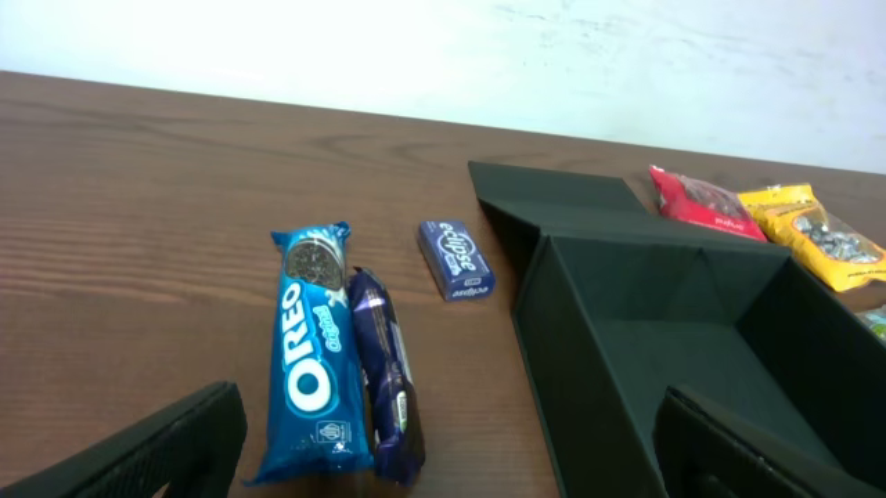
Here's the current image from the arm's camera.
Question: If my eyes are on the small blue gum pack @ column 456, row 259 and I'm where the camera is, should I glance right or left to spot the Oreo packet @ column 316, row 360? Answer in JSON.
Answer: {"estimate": "left"}

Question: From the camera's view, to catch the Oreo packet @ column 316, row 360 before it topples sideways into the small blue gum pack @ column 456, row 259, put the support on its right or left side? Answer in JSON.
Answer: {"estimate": "right"}

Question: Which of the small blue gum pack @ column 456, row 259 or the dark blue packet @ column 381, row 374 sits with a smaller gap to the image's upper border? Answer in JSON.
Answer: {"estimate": "the small blue gum pack"}

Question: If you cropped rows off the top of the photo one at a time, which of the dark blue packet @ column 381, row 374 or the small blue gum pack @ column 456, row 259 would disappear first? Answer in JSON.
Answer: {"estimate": "the small blue gum pack"}

